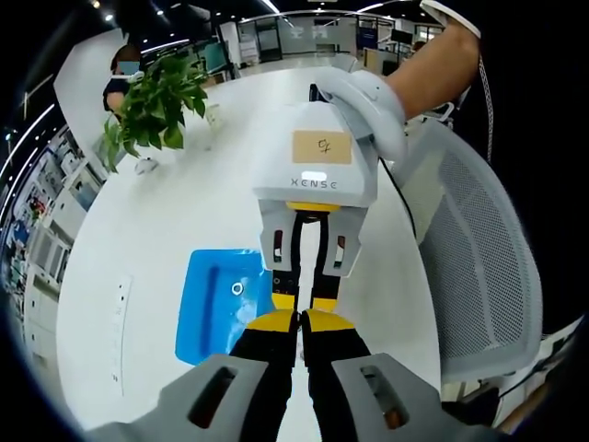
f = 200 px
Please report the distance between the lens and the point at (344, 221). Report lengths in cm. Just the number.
14.5

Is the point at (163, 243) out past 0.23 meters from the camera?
yes

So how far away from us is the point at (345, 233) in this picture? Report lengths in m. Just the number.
0.147

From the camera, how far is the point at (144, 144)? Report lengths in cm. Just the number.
34.5

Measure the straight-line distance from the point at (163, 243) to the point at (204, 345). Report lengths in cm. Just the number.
23.7

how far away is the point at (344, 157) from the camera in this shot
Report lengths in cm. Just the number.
7.9

